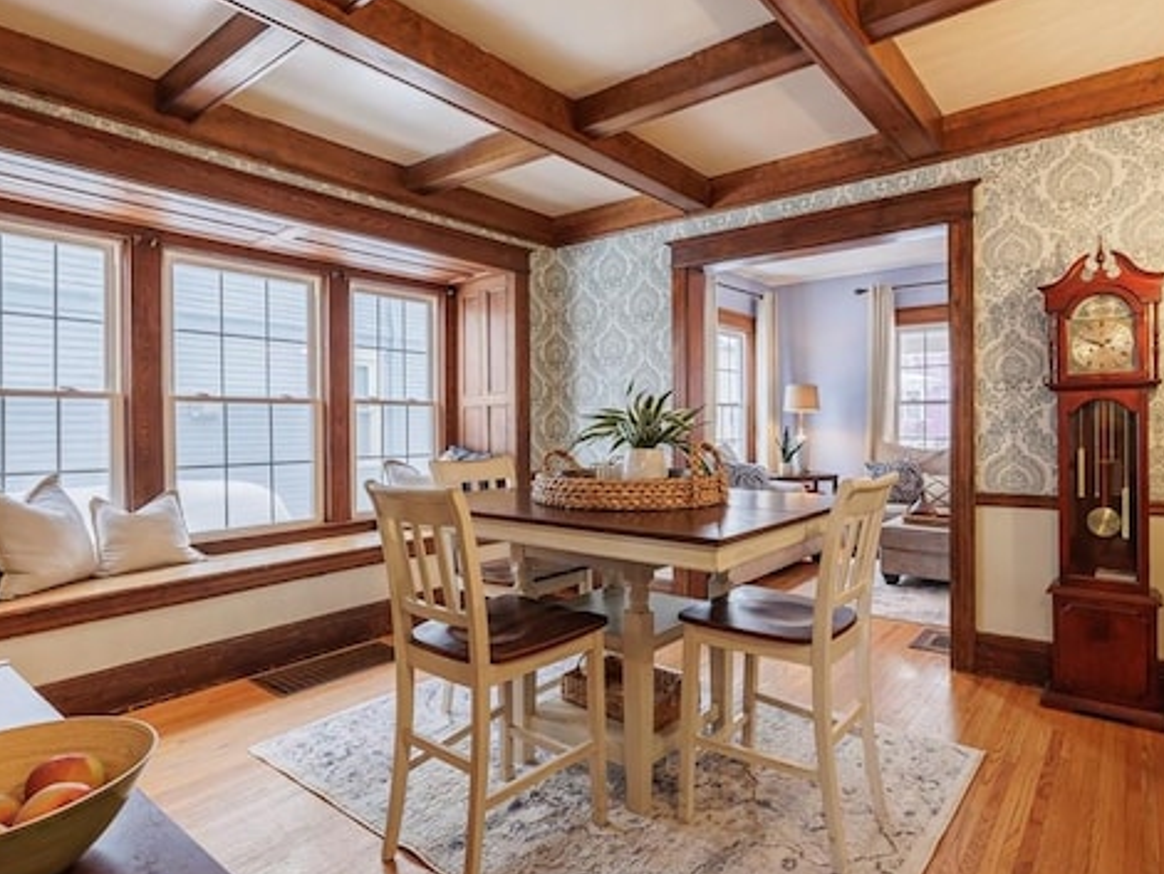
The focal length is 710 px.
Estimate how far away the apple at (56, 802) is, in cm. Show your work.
Opposite edges: (12, 825), (92, 787)
True size ≈ 8.7 cm
Size in pixels = √((92 - 12)² + (825 - 787)²) = 89 px
Depth = focal length · true size / size in pixels = 710 · 8.7 / 89 = 69.4 cm
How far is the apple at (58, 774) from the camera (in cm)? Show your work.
Opposite edges: (23, 784), (104, 770)
True size ≈ 8.9 cm
Size in pixels = √((104 - 23)² + (784 - 770)²) = 82 px
Depth = focal length · true size / size in pixels = 710 · 8.9 / 82 = 77.1 cm
